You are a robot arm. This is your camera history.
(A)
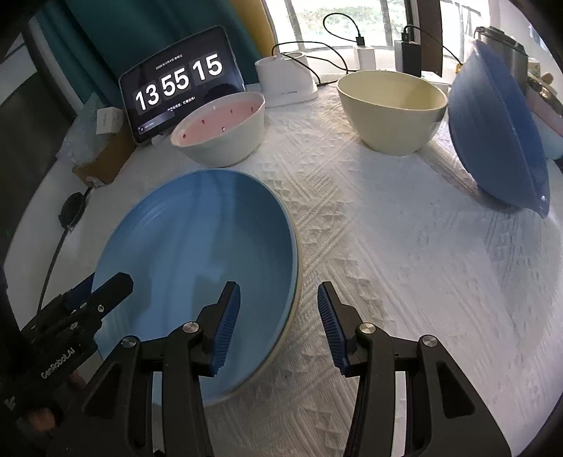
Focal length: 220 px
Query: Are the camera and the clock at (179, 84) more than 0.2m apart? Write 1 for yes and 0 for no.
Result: 1
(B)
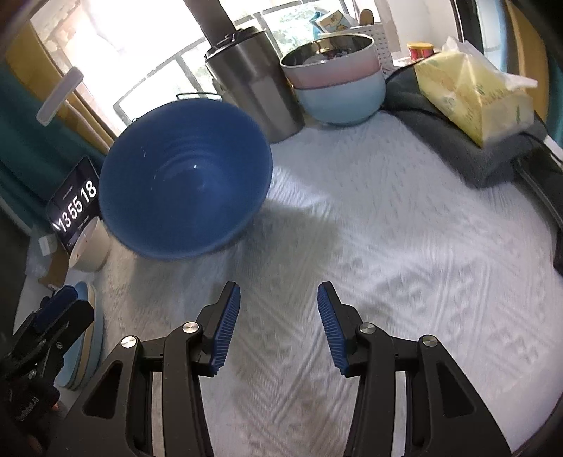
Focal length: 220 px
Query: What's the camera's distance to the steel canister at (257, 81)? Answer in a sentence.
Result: The steel canister at (257, 81) appears at a camera distance of 0.212m.
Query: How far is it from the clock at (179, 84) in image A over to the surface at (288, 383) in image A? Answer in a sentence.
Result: The vector from the clock at (179, 84) in image A to the surface at (288, 383) in image A has a length of 0.458m.
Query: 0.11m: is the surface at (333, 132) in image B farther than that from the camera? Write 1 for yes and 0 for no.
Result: 1
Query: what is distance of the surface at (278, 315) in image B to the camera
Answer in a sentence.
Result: The range from the camera to the surface at (278, 315) in image B is 0.143m.
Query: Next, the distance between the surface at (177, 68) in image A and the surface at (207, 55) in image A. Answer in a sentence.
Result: From the surface at (177, 68) in image A to the surface at (207, 55) in image A it is 0.063m.
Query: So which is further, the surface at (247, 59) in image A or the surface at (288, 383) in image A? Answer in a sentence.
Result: Of the two, the surface at (247, 59) in image A and the surface at (288, 383) in image A, the farther is the surface at (247, 59) in image A.
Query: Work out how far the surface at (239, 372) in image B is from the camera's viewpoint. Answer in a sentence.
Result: Along the camera's viewing axis, the surface at (239, 372) in image B is 0.127m out.
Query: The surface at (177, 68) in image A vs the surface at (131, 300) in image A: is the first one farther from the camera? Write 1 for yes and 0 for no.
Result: 1
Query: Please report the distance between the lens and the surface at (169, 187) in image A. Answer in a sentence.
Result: Along the camera's viewing axis, the surface at (169, 187) in image A is 0.180m out.
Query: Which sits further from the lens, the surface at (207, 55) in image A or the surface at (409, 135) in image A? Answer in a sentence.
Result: Of the surface at (409, 135) in image A and the surface at (207, 55) in image A, the more distant from the viewpoint is the surface at (207, 55) in image A.
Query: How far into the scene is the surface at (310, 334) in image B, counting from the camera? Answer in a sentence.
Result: From where the picture was taken, the surface at (310, 334) in image B is about 0.126m away.
